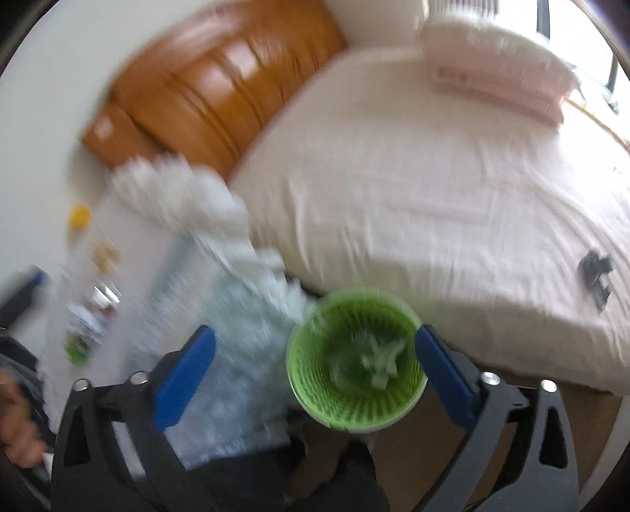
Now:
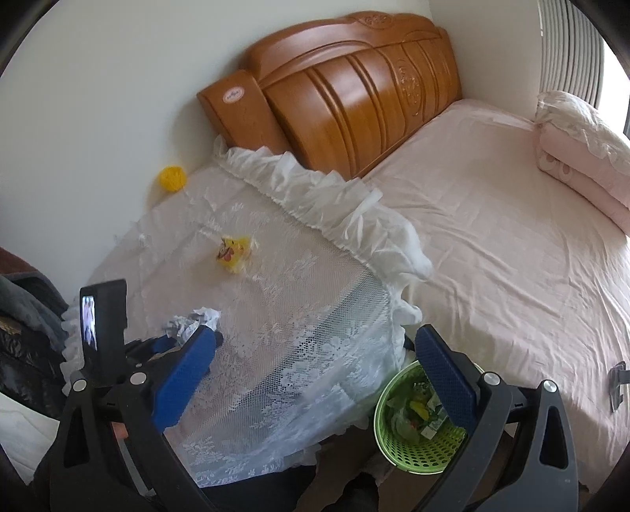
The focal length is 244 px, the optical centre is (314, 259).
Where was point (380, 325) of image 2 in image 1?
[218, 279]
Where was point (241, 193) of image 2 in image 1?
[117, 208]
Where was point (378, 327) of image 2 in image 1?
[216, 281]
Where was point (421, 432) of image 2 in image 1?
[371, 383]
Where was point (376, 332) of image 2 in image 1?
[215, 284]
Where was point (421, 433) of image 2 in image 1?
[372, 385]
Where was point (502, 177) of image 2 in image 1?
[390, 105]
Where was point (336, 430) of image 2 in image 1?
[284, 400]
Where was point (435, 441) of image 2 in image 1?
[391, 389]
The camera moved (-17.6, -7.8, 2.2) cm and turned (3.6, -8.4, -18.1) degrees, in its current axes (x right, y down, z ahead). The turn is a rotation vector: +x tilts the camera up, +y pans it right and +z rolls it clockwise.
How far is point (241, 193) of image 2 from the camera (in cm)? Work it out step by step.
Same point in image 1: (117, 208)
Lens distortion: too large to triangulate
Depth by eye: about 43.0 cm
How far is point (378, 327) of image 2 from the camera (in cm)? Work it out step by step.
Same point in image 1: (216, 281)
Lens distortion: too large to triangulate
Depth by eye: about 30.3 cm
